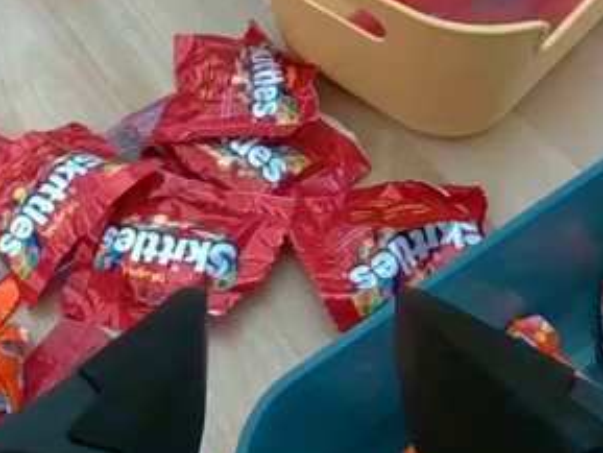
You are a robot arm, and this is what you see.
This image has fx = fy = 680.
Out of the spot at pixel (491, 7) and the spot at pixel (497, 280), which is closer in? The spot at pixel (497, 280).
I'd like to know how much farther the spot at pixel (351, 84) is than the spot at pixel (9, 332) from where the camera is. Roughly 5.3 cm.
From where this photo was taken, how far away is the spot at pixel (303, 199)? Roughly 27.6 cm.
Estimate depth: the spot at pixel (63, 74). Roughly 33.3 cm.
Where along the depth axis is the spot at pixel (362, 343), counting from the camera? Roughly 17.6 cm.
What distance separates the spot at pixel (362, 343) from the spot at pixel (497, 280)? Roughly 5.1 cm.
